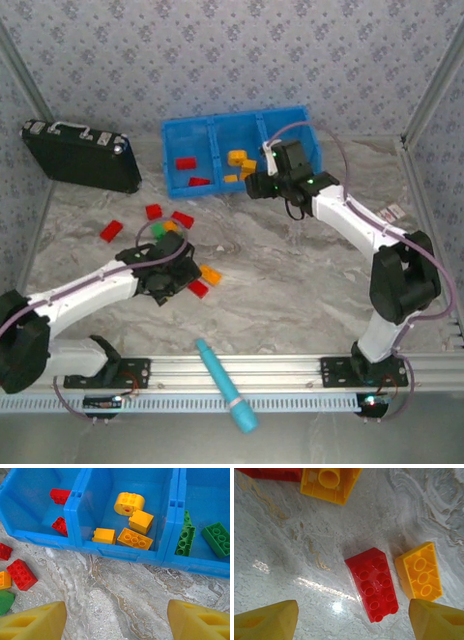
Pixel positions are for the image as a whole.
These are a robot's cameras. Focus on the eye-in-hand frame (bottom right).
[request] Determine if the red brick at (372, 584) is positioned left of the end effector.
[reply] Nope
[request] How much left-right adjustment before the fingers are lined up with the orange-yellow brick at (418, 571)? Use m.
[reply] 0.061m to the right
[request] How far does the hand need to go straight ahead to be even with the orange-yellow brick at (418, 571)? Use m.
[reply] 0.042m
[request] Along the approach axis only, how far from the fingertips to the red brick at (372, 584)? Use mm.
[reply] 28mm
